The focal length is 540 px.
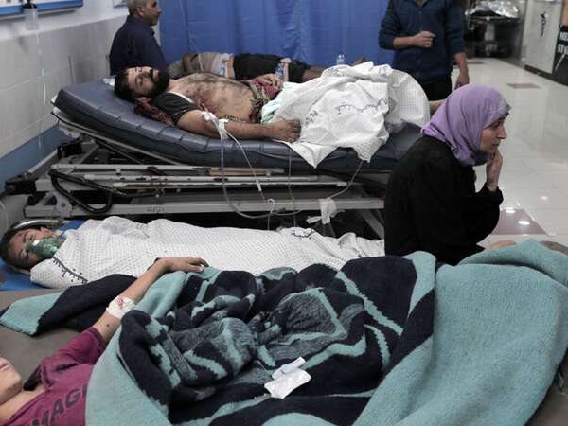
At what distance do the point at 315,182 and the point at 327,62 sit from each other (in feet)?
6.84

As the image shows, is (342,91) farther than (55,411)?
Yes

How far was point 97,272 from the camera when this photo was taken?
6.99 ft

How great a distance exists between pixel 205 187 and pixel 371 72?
1102 mm

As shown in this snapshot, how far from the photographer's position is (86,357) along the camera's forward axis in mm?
1390

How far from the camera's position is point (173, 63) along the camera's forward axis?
4566mm

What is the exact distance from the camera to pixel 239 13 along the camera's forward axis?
450 cm

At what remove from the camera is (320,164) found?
2.78m

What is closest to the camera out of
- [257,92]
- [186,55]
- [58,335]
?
[58,335]

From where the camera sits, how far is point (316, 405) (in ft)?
3.95

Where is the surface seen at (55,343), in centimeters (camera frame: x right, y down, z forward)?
(-67, 38, 155)

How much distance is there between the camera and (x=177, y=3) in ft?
14.7

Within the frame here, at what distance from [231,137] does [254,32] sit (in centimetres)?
204

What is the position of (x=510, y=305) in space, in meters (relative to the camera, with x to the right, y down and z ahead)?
(0.55, 0.22, 1.35)

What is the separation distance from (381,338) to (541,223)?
2410 mm

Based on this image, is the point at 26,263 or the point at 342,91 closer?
the point at 26,263

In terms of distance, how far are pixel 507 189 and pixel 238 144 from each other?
209cm

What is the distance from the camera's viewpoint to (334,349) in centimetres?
130

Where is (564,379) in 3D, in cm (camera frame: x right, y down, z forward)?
(67, 40, 134)

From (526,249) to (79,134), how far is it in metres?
2.37

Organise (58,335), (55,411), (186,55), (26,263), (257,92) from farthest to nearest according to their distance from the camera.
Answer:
(186,55)
(257,92)
(26,263)
(58,335)
(55,411)

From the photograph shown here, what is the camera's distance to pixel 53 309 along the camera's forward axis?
1.59 m

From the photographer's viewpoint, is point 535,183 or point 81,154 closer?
point 81,154
